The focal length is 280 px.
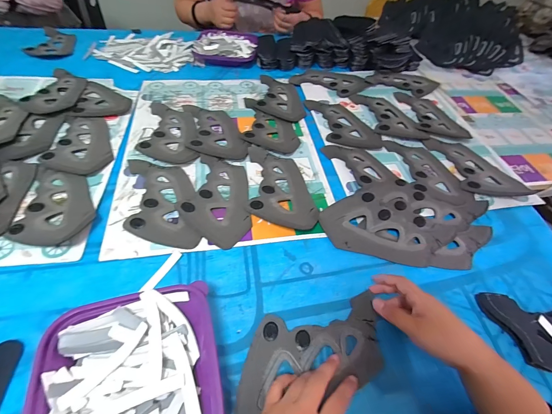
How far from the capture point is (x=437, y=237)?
478 millimetres

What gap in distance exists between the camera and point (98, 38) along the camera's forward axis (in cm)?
91.8

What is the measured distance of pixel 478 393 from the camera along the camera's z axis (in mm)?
298

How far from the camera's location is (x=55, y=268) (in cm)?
41.6

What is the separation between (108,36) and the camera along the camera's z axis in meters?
0.951

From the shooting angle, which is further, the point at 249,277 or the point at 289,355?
the point at 249,277

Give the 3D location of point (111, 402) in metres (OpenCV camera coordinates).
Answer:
(-0.174, 0.207, 0.302)

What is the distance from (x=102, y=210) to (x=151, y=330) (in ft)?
0.793

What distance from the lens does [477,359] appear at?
30.2 cm

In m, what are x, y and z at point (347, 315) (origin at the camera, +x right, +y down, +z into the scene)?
(0.100, 0.151, 0.395)

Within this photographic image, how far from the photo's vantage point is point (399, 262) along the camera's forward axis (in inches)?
18.02

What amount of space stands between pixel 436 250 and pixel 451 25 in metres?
0.990

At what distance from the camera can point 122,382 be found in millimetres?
316

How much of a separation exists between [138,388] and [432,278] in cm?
42.7

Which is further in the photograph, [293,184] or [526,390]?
[293,184]

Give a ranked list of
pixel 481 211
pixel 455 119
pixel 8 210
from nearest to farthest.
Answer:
pixel 8 210
pixel 481 211
pixel 455 119

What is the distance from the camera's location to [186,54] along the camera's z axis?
86.2 centimetres

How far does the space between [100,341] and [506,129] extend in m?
0.986

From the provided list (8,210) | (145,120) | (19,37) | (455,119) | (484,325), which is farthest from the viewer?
(19,37)

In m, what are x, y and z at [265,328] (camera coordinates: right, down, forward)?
(-0.014, 0.159, 0.372)

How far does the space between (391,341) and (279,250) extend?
0.201 metres

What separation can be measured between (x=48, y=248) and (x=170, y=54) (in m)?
0.671

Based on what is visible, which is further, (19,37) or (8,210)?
(19,37)
